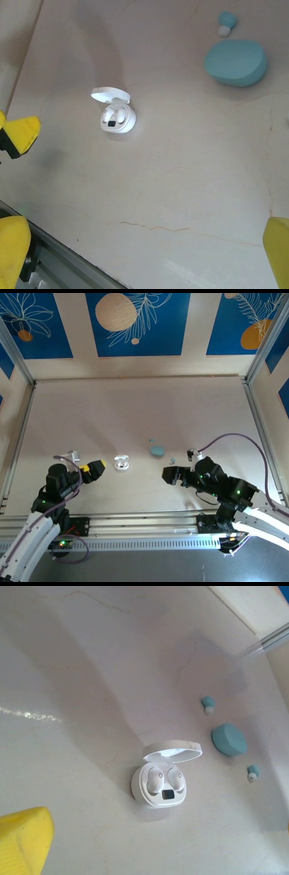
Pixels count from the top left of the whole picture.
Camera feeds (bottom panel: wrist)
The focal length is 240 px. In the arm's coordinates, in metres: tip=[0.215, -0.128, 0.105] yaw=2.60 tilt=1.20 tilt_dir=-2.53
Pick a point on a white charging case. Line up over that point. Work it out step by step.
White charging case: at (152, 800)
Where the gripper would land: (62, 841)
Error right in the image ≈ 0.060 m
Error up in the image ≈ 0.035 m
Image right, in the arm's axes = (cos(yaw), sin(yaw)) = (cos(2.60), sin(2.60)) = (-0.857, 0.516)
Image up, in the arm's axes = (-sin(yaw), cos(yaw)) = (-0.516, -0.857)
Move = error right × image right + error up × image up = 0.060 × (-0.857, 0.516) + 0.035 × (-0.516, -0.857) = (-0.069, 0.001) m
Goal = tip + move = (0.215, -0.128) + (-0.069, 0.001) = (0.146, -0.127) m
Length of the move = √((-0.069)² + 0.001²) = 0.069 m
Lined up before moving (within 0.02 m)? 0.069 ≥ 0.02, so no
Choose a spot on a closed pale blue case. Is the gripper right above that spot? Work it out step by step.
Closed pale blue case: at (228, 739)
Where the gripper would land: (62, 841)
Error right in the image ≈ 0.185 m
Error up in the image ≈ 0.142 m
Image right, in the arm's axes = (cos(yaw), sin(yaw)) = (cos(2.60), sin(2.60)) = (-0.857, 0.516)
Image up, in the arm's axes = (-sin(yaw), cos(yaw)) = (-0.516, -0.857)
Move = error right × image right + error up × image up = 0.185 × (-0.857, 0.516) + 0.142 × (-0.516, -0.857) = (-0.232, -0.026) m
Goal = tip + move = (0.215, -0.128) + (-0.232, -0.026) = (-0.017, -0.154) m
Length of the move = √((-0.232)² + (-0.026)²) = 0.233 m
Lined up (within 0.02 m)? 0.233 ≥ 0.02, so no
